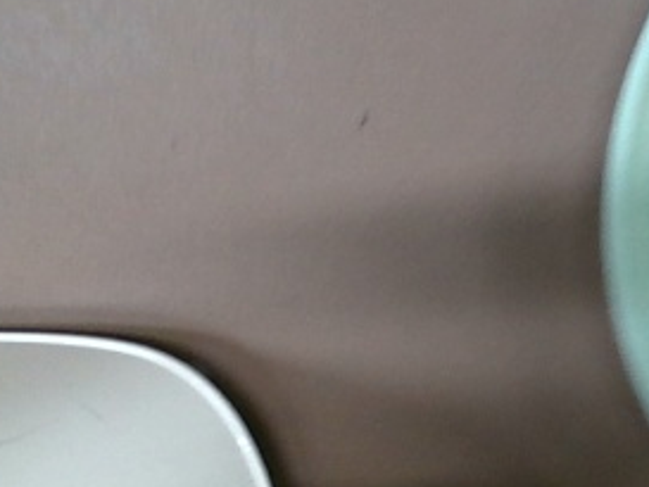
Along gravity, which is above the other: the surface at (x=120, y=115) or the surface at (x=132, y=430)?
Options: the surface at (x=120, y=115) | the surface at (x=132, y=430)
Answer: the surface at (x=132, y=430)
